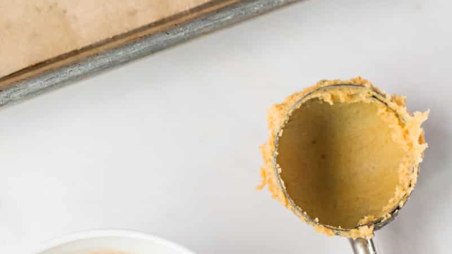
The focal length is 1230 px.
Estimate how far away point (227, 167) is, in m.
0.390
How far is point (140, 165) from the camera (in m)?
0.388
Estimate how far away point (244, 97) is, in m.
0.390
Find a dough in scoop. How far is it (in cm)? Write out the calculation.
Position in the image: (343, 155)
Opposite edges: (264, 165), (425, 144)
Span in the image = √((425 - 264)² + (165 - 144)²) = 162 px
Real span ≈ 4.8 cm
Depth = focal length × real span / span in the image = 1230 × 4.8 / 162 = 36.4 cm
